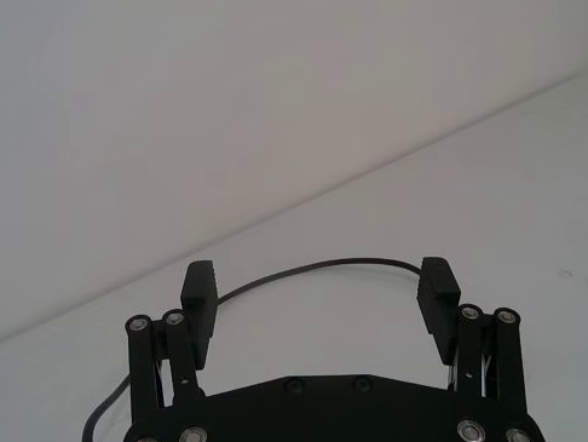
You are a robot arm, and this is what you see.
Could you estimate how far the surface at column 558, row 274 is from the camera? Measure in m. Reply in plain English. The camera is 0.342 meters from the surface at column 558, row 274.
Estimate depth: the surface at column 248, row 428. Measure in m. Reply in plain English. Close to 0.102 meters.
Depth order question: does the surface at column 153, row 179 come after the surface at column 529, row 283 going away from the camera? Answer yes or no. yes
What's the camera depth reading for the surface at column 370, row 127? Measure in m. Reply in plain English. It's roughly 0.575 meters from the lens.
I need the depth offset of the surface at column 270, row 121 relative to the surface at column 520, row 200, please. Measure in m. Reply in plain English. Estimated 0.066 meters.
